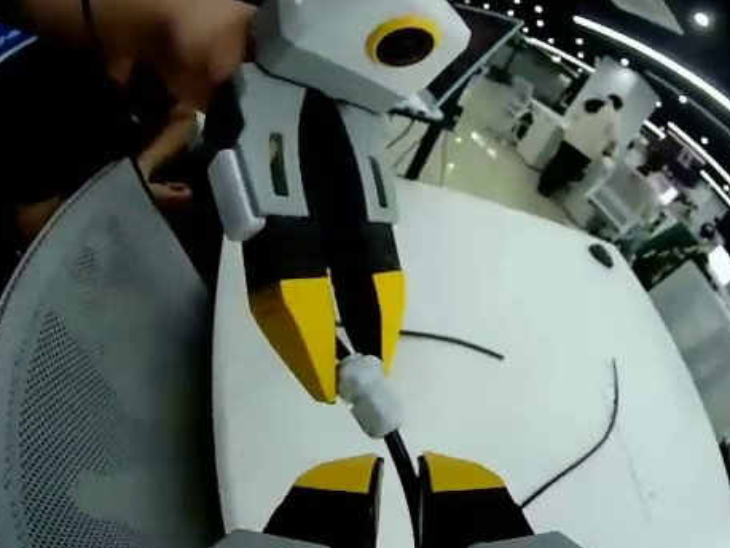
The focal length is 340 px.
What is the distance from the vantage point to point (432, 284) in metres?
0.475

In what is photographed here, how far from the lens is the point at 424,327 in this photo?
1.362 ft

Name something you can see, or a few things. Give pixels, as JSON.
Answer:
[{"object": "mesh chair", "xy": [70, 422]}, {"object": "cable", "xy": [405, 477]}]

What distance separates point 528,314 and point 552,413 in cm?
17.7

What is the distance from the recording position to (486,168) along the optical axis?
3.137m

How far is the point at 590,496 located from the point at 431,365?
0.306 m

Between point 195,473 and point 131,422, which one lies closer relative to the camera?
point 131,422

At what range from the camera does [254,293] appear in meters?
0.109

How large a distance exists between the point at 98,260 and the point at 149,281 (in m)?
0.066

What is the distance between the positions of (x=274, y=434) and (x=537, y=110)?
4432 mm

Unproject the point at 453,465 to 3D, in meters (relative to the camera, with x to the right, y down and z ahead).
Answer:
(0.026, 0.058, 0.088)

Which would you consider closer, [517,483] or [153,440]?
[153,440]

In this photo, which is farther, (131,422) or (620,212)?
(620,212)

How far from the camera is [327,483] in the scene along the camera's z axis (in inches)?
3.06

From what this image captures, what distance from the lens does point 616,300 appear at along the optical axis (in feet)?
2.291

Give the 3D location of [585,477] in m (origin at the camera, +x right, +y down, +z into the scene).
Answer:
(0.300, 0.277, 0.326)

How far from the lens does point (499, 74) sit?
4.749 m

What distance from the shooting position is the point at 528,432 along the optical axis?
0.355 meters
